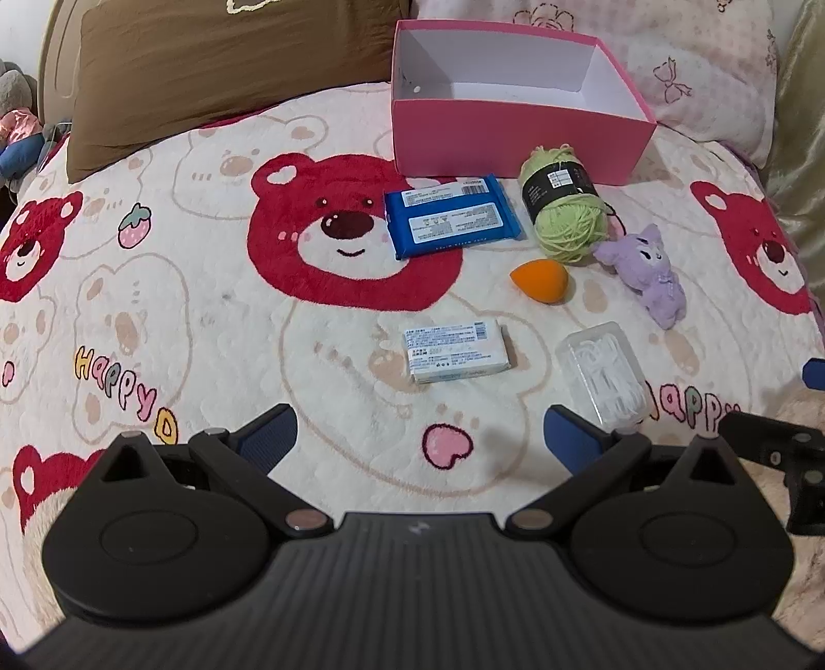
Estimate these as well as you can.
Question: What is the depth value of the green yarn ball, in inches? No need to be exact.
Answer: approximately 13 inches

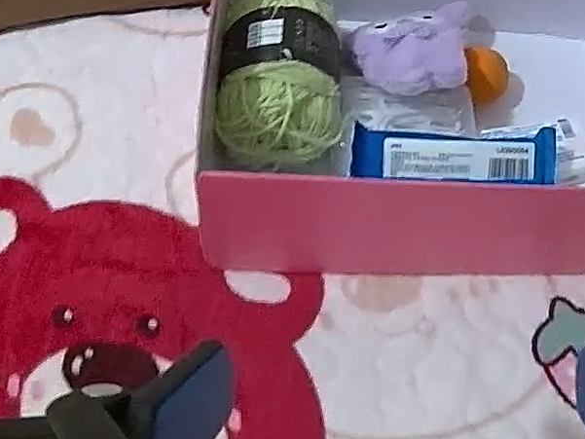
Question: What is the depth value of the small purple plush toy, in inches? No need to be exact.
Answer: approximately 17 inches

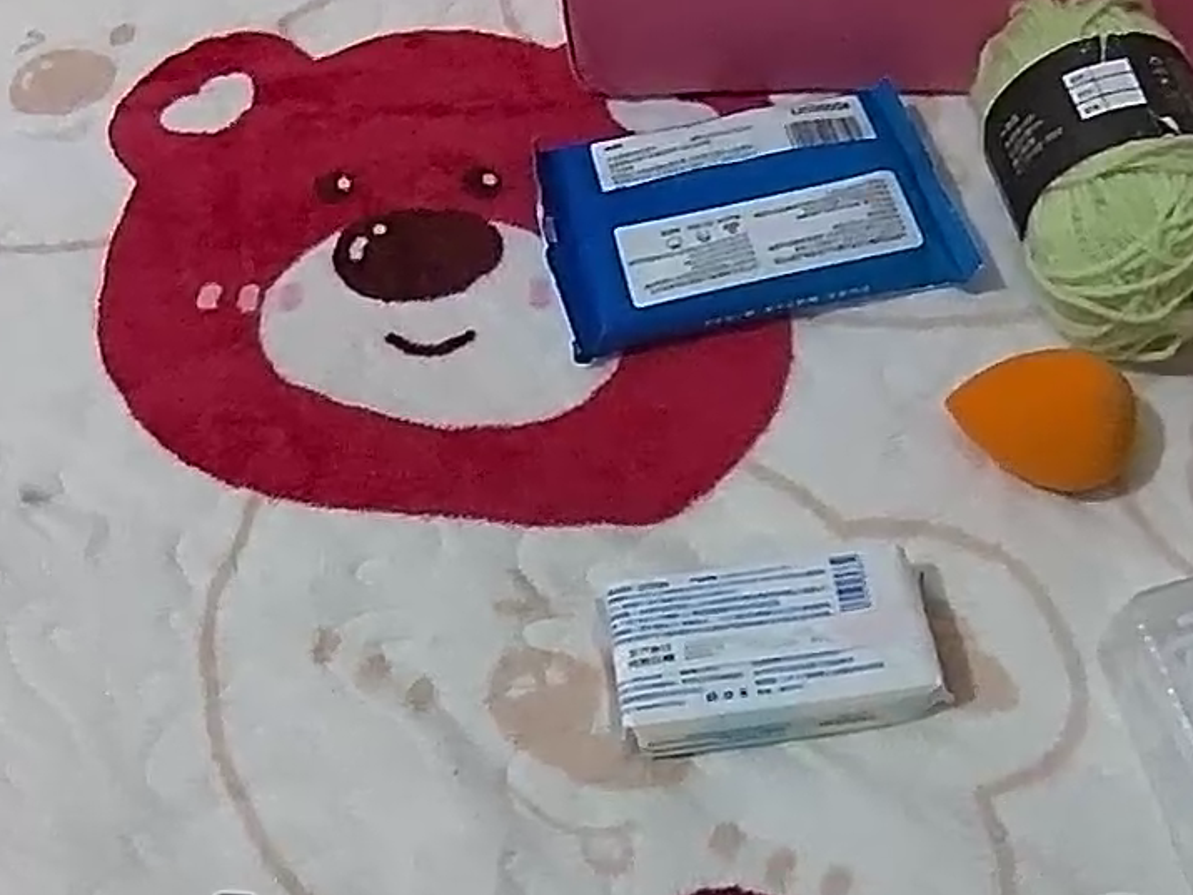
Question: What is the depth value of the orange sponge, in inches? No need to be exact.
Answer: approximately 13 inches

